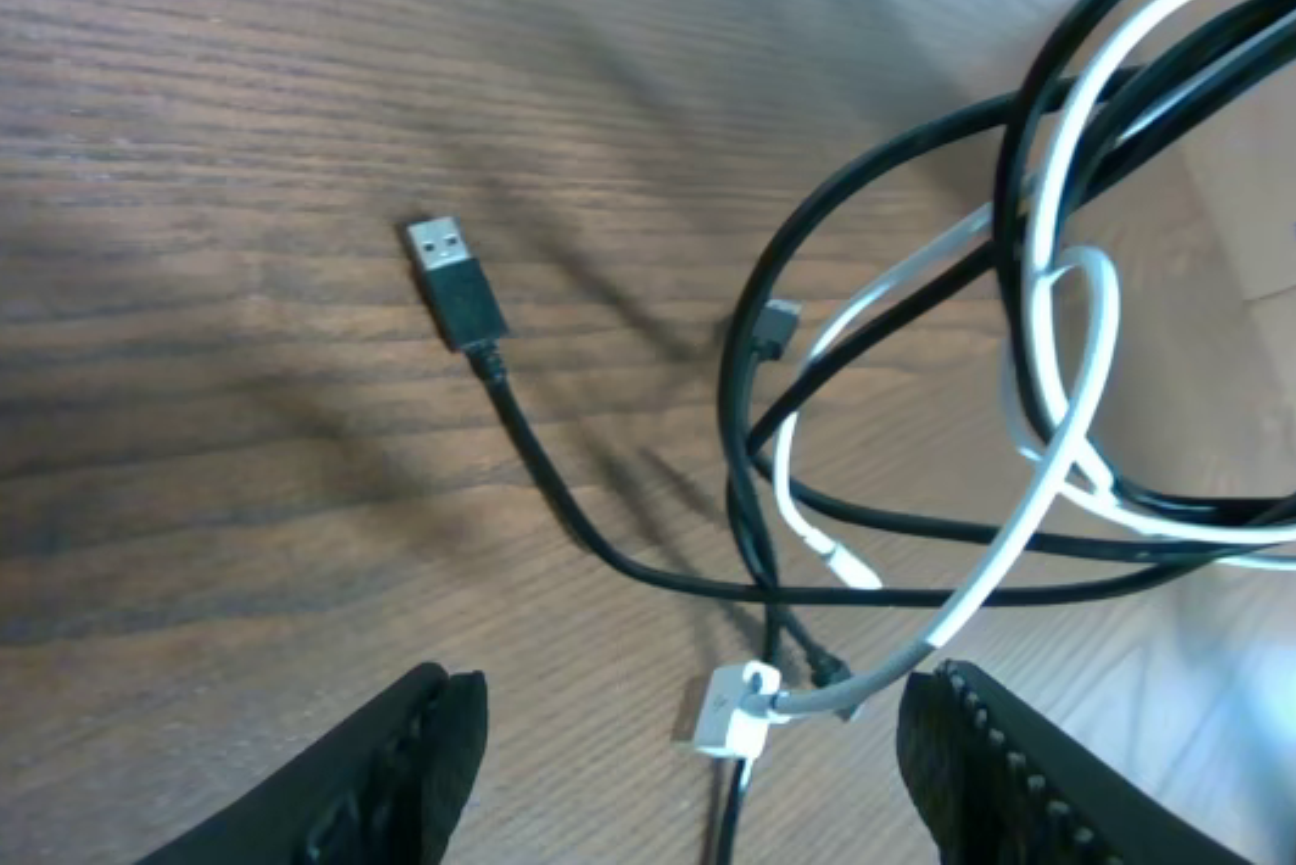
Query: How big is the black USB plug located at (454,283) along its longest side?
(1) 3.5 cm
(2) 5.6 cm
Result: 1
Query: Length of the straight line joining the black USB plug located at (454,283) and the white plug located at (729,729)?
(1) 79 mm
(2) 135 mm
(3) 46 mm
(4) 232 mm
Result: 2
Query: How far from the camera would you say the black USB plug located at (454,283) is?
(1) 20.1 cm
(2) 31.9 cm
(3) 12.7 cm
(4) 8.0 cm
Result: 1
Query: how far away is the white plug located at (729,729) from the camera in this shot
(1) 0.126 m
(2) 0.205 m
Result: 2
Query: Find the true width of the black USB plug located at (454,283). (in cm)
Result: 1.6 cm
